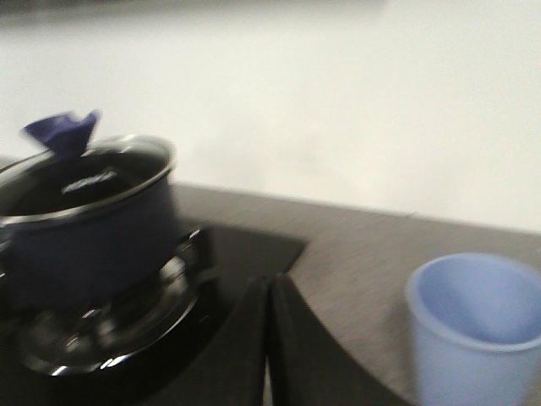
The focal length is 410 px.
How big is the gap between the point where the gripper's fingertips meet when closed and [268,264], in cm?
34.9

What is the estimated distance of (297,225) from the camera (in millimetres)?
542

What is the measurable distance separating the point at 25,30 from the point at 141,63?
26.1 centimetres

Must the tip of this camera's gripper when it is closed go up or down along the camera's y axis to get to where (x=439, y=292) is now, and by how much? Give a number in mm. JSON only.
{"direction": "down", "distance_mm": 35}

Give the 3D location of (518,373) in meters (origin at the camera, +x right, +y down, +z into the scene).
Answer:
(0.130, 0.095, 0.222)

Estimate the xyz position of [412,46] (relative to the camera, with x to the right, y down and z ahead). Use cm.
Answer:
(15.2, -16.3, 45.8)

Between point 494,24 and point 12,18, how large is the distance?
76.2cm

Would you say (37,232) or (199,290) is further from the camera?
(199,290)

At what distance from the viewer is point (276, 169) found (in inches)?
23.91

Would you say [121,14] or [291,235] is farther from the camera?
[121,14]

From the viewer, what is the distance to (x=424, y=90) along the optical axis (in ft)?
1.539

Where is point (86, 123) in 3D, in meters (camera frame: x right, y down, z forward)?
(-0.158, -0.059, 0.352)

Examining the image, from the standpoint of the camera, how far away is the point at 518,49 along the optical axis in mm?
413

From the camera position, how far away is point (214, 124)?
62.4cm

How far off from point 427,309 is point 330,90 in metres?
0.316

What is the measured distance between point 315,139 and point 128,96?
1.086 ft

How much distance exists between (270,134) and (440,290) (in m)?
0.356

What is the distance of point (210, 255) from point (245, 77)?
25.7cm

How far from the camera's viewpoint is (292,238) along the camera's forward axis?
50.1 centimetres

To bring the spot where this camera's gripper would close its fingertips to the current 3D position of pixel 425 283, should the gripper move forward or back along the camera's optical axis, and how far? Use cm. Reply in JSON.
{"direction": "forward", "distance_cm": 15.8}

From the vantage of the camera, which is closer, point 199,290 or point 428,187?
point 199,290

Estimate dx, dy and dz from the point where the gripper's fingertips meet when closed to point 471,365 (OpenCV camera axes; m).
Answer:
(0.105, 0.060, 0.107)

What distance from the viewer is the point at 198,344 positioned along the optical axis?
14.58 inches

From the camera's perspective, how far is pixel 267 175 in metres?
0.620

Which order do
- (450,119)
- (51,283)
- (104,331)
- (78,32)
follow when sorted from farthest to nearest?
(78,32) → (450,119) → (104,331) → (51,283)

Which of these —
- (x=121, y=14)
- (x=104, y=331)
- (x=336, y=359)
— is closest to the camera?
(x=336, y=359)

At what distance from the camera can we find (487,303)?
28.0 centimetres
